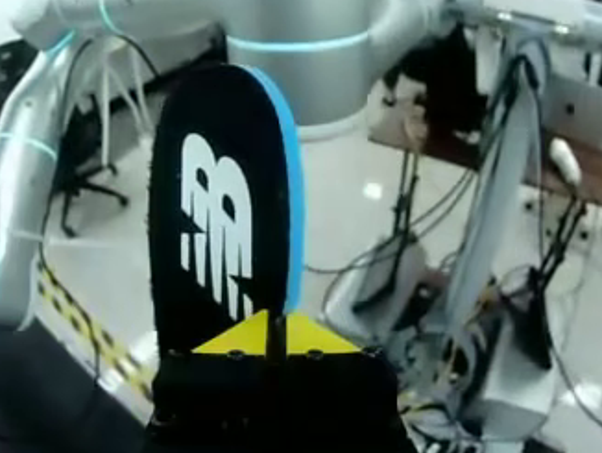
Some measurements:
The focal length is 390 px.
**Question:** depth of the spot at (x=397, y=367)
Measure in centimeters. Leave out the unit.
**Answer:** 117.7

**Question:** depth of the spot at (x=26, y=230)
Measure in centimeters. Leave out the unit.
**Answer:** 39.0

**Question:** depth of the spot at (x=259, y=63)
Measure in centimeters. Leave out the unit.
**Answer:** 27.4

**Question:** depth of the spot at (x=444, y=324)
Measure in centimeters. Leave out the unit.
**Answer:** 105.1

**Question:** depth of the spot at (x=597, y=15)
Measure in centimeters. Leave out the unit.
**Answer:** 41.2

